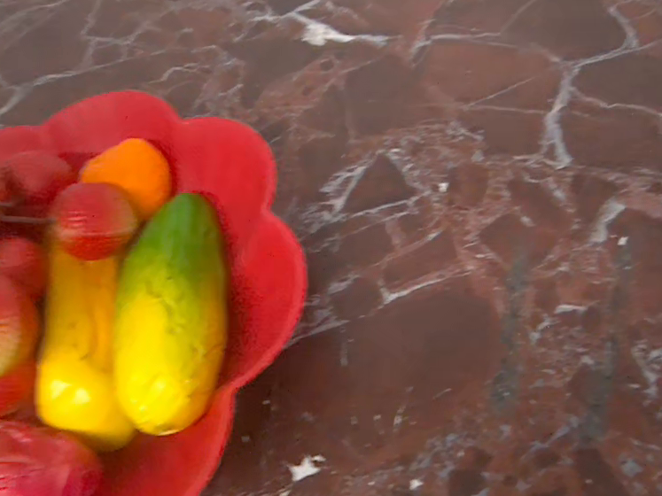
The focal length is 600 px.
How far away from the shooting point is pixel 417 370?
0.295 m

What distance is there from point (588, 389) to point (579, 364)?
0.039ft

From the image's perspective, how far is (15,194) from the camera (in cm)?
30.6

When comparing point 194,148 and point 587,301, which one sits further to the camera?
point 194,148

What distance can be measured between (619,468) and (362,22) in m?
0.327

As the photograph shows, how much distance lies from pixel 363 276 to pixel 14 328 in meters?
0.164

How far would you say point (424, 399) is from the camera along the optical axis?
286 mm

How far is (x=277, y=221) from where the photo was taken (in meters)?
0.297

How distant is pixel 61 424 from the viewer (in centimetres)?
27.9

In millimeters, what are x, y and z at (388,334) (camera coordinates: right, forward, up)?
(31, 308, -42)

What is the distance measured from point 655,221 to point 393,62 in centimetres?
19.9

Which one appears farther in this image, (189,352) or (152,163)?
(152,163)

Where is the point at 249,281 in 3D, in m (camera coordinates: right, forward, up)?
(-0.041, 0.319, -0.016)

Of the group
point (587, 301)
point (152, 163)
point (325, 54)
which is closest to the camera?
point (587, 301)

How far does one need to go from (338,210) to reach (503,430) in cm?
15.1

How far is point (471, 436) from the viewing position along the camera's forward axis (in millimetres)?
273

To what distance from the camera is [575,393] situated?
273mm

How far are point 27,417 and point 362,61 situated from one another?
0.937 feet

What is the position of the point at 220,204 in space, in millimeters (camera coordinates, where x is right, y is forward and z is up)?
(-61, 346, 23)

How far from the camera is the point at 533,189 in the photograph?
336 mm

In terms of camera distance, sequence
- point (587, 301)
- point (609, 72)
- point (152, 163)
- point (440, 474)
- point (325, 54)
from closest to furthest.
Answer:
point (440, 474), point (587, 301), point (152, 163), point (609, 72), point (325, 54)

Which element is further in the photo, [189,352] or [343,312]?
[343,312]

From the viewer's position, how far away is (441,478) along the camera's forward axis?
266 mm
